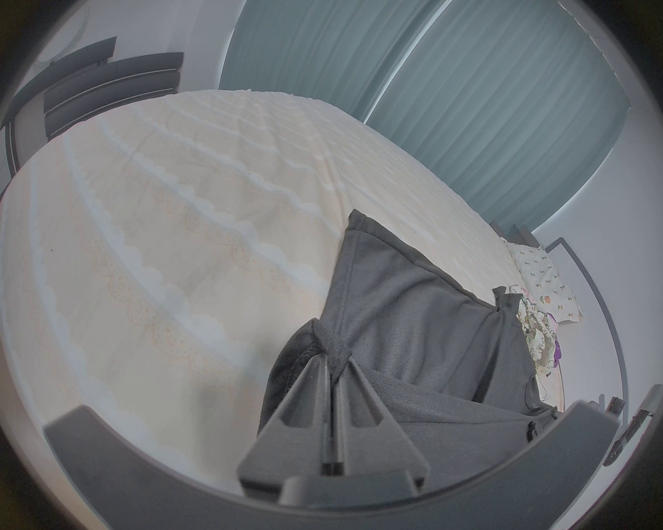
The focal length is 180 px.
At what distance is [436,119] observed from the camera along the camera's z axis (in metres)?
0.943

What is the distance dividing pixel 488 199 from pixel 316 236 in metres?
1.749

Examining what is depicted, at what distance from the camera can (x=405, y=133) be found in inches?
43.30

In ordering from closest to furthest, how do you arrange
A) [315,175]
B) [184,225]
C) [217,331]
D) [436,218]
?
[217,331] < [184,225] < [315,175] < [436,218]

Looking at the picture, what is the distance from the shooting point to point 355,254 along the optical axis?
0.168 meters

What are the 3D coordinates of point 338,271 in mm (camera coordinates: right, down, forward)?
(6, 6, 155)

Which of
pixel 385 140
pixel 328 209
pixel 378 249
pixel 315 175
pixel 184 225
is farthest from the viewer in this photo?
pixel 385 140

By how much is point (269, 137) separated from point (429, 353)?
15.25 inches

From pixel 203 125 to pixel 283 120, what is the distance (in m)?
0.195

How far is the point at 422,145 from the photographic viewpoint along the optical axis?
1.111 metres

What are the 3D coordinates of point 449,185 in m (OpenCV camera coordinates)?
(0.974, -0.656, 1.228)

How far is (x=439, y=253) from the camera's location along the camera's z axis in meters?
0.293

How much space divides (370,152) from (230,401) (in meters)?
0.605

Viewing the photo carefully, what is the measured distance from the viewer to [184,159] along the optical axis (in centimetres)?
15.8

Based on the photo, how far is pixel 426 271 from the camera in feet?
0.698

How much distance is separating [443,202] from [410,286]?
560 mm

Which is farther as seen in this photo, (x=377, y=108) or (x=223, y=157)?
(x=377, y=108)

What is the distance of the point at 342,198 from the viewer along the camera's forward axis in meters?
0.228

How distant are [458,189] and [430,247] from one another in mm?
1410

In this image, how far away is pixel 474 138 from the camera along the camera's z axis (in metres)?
0.908

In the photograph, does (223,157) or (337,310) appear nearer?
(337,310)

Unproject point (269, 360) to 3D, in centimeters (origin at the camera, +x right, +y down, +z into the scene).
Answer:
(-3.9, 6.0, 10.0)

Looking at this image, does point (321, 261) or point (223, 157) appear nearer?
point (321, 261)
